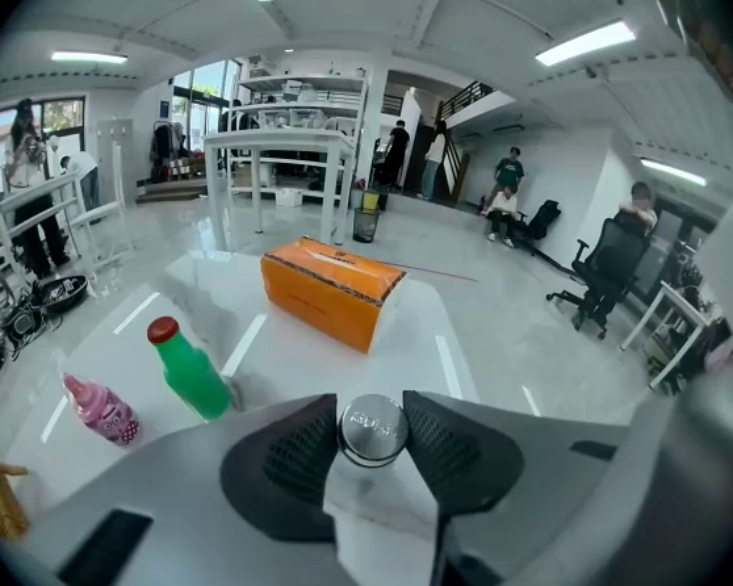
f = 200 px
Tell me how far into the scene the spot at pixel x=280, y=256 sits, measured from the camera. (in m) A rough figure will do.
Approx. 0.21 meters
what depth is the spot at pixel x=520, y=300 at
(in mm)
Approx. 1394 millimeters
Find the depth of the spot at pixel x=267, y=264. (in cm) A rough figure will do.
Approx. 21 centimeters
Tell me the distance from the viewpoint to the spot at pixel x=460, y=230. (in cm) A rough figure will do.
Approx. 310 centimeters
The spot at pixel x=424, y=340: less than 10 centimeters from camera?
No
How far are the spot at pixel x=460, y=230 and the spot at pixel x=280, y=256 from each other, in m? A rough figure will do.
Approx. 3.49 meters
